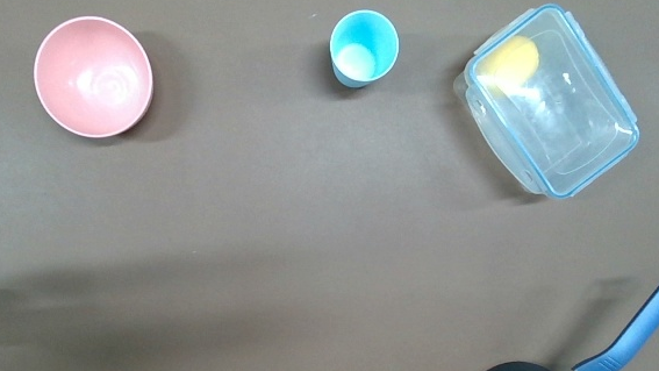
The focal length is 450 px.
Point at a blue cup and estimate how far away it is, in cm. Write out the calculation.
Position in the image: (363, 38)
Edges: (358, 10), (370, 81)
Apparent size = √((370 − 358)² + (81 − 10)²) = 72 px
True size ≈ 8.5 cm
Distance from the camera = focal length × true size ÷ apparent size = 450 × 8.5 ÷ 72 = 53.1 cm
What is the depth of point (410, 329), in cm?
62.0
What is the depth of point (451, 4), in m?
0.565
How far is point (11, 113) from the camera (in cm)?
56.5
